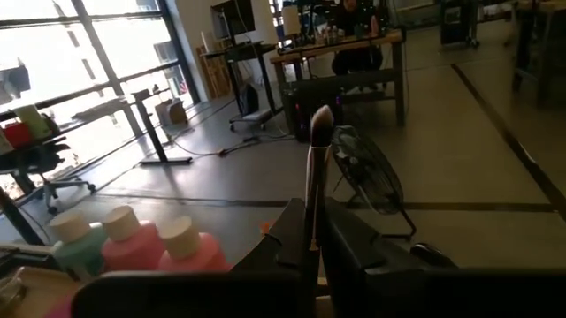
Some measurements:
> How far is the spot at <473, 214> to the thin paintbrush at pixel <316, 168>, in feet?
Estimated: 5.9 ft.
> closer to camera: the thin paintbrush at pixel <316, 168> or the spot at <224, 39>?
The thin paintbrush at pixel <316, 168>, I think.
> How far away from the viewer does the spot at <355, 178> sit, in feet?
Roughly 5.0 ft.
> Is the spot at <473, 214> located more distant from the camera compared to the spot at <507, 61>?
No
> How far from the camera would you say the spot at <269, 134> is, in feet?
Somewhere near 11.0 ft.
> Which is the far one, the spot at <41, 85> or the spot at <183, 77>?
The spot at <183, 77> is the more distant one.
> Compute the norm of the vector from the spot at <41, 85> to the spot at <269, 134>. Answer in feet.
Straight line: 8.5 ft.
